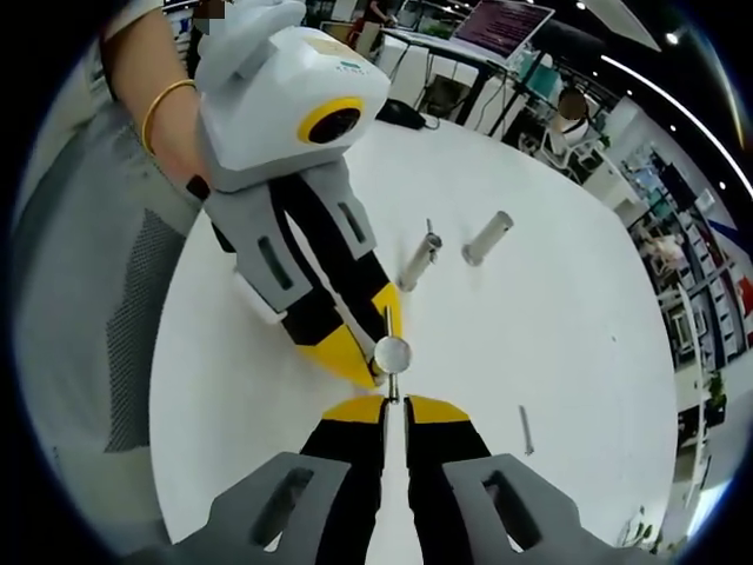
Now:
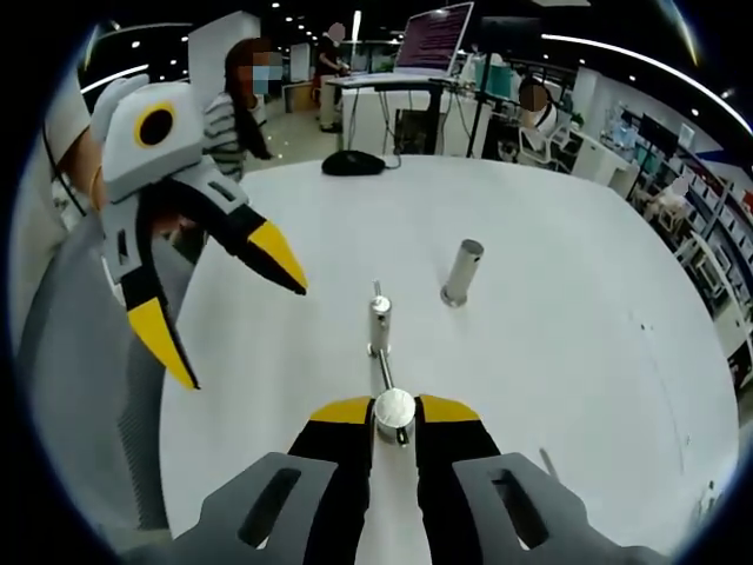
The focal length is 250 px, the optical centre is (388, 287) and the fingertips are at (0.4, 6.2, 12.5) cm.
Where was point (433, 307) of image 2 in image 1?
[454, 259]
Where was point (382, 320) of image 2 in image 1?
[433, 254]
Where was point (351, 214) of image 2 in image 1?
[391, 159]
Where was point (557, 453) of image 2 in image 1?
[535, 421]
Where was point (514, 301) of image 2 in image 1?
[519, 277]
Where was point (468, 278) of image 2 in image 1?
[490, 244]
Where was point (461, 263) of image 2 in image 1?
[491, 229]
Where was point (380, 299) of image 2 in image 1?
[435, 236]
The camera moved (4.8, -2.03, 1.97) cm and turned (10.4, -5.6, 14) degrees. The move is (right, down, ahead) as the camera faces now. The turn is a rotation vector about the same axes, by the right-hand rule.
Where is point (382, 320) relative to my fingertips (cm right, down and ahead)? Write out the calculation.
Same point in image 1: (433, 254)
Lens distortion: small
With the camera's turn undone = (433, 254) rotated by (-10.4, 5.6, -14) degrees = (454, 286)
Parallax in x = 454 - 382 = 72 px
Pixels from centre = 454 - 388 = 66 px
Depth = (focal length × move right - pixels from centre × move ahead) / parallax = (250 × 4.8 - 66 × 1.97) / 72 = (1200 - 130.02) / 72 = 1069.98 / 72 = 14.9 cm
Right of the camera = (x - centre x) × depth / focal length = (382 - 388) × 14.9 / 250 = -0.4 cm
Down from the camera = (y - centre y) × depth / focal length = (320 - 287) × 14.9 / 250 = 2.0 cm
From the fingertips = (right, down, depth) - fingertips = (-0.4, 2.0, 14.9) - (0.4, 6.2, 12.5) = (-0.8, -4.2, 2.4) cm
Between the fingers? no
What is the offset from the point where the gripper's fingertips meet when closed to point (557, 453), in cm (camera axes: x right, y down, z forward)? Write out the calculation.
Same point in image 1: (535, 421)
Lens distortion: too large to triangulate
Estimated depth ≈ 13.5 cm
Right of the camera ≈ 13.8 cm
Down from the camera ≈ 13.6 cm
From the fingertips = (right, down, depth) - fingertips = (13.8, 13.6, 13.5) - (0.4, 6.2, 12.5) = (13.4, 7.4, 1.0) cm
Between the fingers? no
